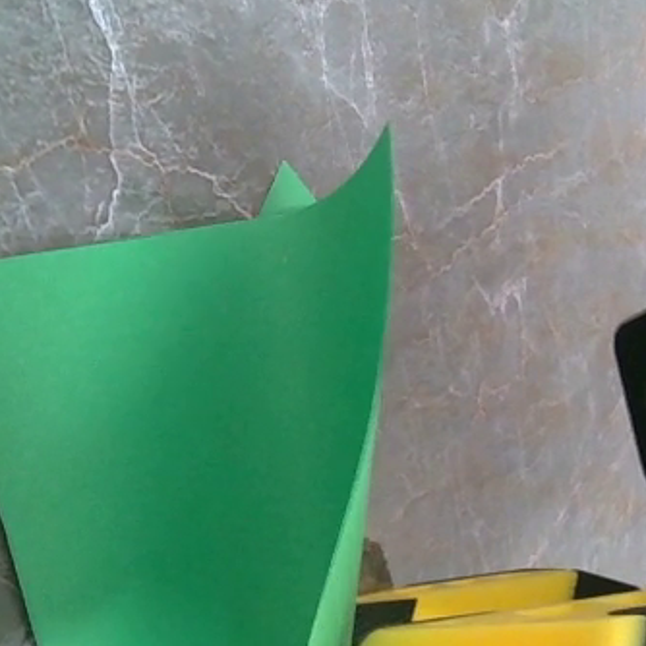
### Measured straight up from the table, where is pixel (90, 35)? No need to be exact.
0 millimeters

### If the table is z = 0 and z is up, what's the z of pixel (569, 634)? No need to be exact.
62 millimeters

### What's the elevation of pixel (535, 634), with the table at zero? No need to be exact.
57 millimeters

